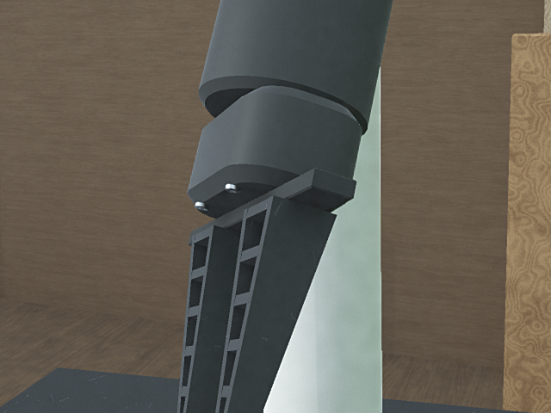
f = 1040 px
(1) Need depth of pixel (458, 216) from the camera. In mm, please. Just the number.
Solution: 3853
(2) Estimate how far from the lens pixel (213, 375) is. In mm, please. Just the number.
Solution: 350
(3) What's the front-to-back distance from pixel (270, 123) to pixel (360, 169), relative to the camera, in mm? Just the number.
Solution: 283
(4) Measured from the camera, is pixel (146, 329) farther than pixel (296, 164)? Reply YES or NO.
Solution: YES
